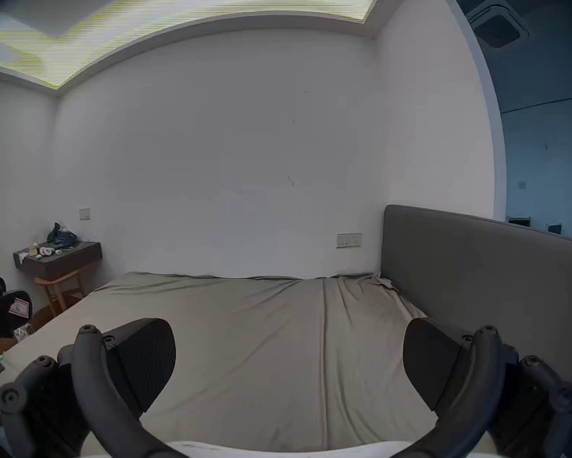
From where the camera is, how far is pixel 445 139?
730 mm

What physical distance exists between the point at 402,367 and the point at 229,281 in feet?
3.62

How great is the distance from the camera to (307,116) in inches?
46.63

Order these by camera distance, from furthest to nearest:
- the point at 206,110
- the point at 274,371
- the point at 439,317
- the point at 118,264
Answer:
the point at 118,264 → the point at 206,110 → the point at 439,317 → the point at 274,371

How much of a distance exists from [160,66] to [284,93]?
3.361 ft

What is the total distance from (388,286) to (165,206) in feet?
5.07

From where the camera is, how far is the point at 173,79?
1.08m

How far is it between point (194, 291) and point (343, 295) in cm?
88.4

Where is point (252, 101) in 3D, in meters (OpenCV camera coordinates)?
(-0.219, -0.825, 1.152)

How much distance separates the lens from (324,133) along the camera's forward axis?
47.62 inches

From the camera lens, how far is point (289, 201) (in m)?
1.28

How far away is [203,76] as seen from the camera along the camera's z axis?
1.10 m

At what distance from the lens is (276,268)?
1355mm

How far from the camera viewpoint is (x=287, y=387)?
0.52 meters

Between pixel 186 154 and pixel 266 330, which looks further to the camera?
pixel 186 154

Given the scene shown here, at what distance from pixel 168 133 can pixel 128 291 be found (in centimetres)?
107.4

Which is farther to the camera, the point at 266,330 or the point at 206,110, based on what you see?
the point at 206,110

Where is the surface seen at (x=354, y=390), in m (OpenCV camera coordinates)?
(0.207, 0.494, 0.480)

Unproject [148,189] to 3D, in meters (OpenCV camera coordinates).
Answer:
(-0.963, -0.272, 1.221)

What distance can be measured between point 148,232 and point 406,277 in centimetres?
171.3

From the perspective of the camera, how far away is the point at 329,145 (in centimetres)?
122.5

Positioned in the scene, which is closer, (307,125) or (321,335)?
(321,335)

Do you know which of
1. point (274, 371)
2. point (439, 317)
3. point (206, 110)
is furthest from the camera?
point (206, 110)
